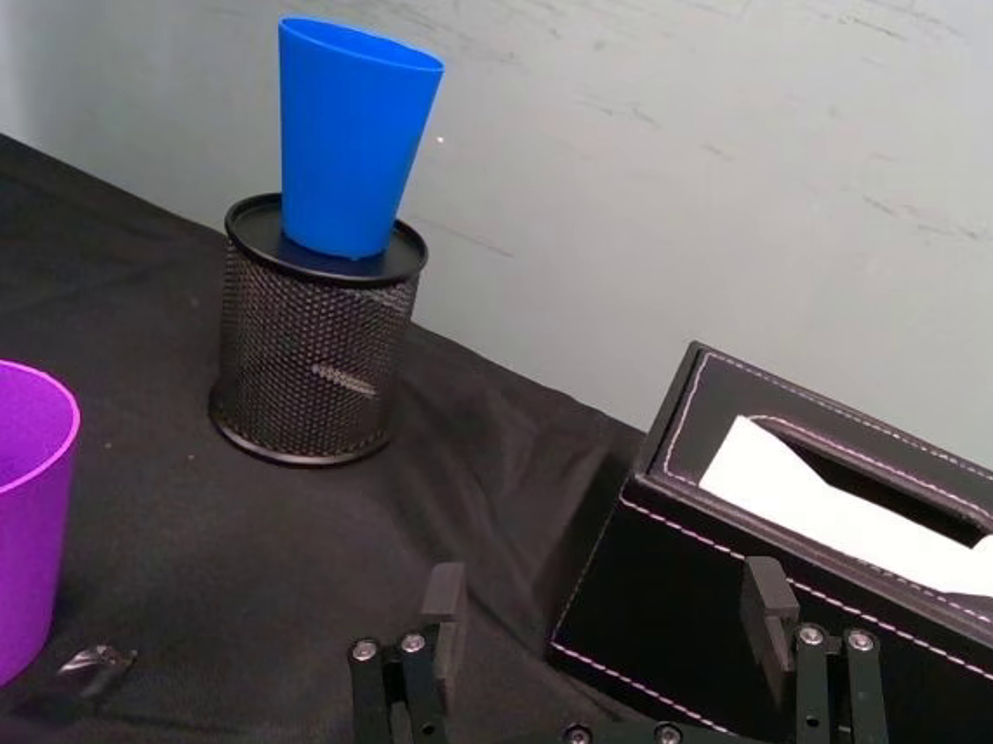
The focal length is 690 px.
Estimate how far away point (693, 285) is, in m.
0.691
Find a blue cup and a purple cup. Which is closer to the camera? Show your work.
Blue cup: at (357, 87), depth ≈ 24.3 cm
Purple cup: at (40, 418), depth ≈ 19.7 cm
Depths: 19.7 < 24.3
Closer to the camera: purple cup
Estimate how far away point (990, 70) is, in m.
0.549
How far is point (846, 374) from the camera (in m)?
0.682
